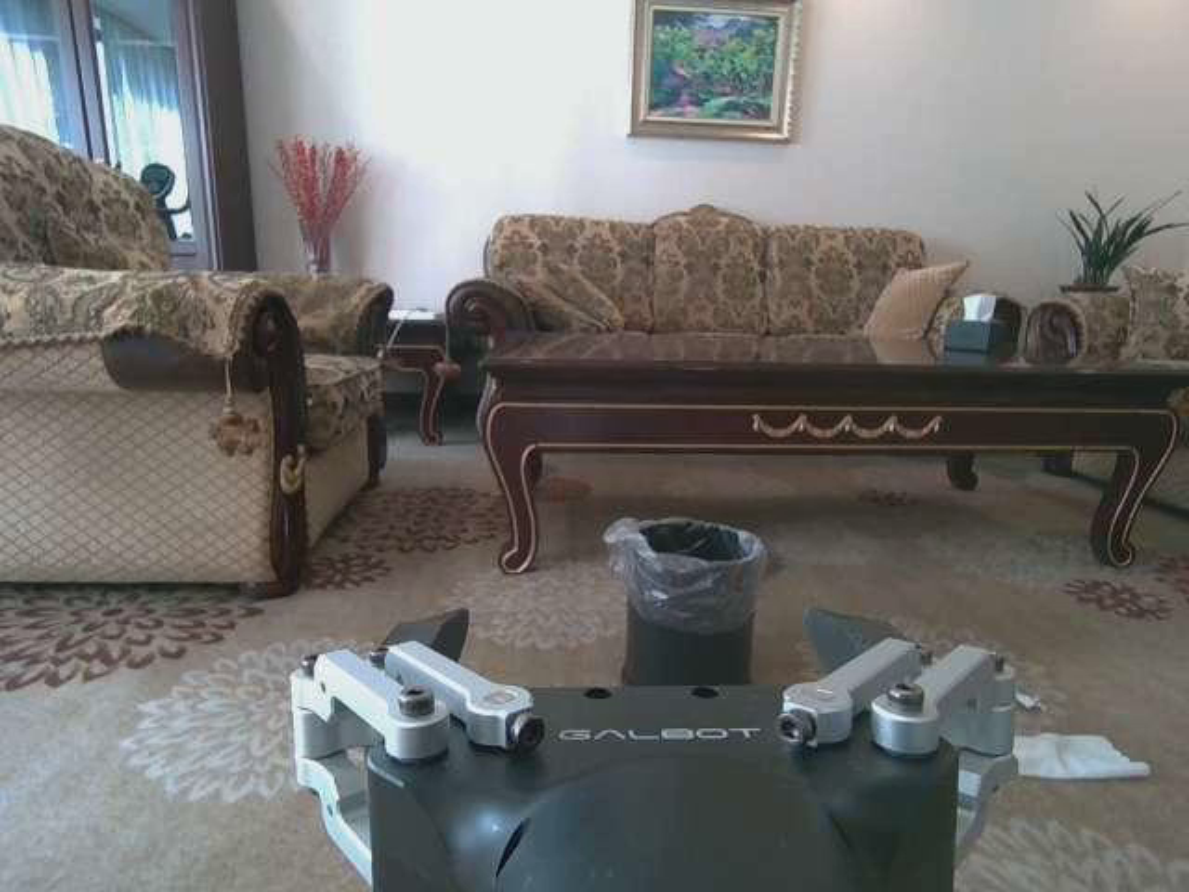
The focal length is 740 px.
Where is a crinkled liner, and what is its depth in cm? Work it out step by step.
Location: (682, 593)
Opposite edges: (610, 560), (756, 589)
Size in the image = √((756 - 610)² + (589 - 560)²) = 149 px
Actual size ≈ 24.5 cm
Distance = focal length × actual size / size in the image = 740 × 24.5 / 149 = 121.7 cm
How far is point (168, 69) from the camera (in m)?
2.97
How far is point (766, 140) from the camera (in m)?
3.53
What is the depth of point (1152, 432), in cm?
175.9
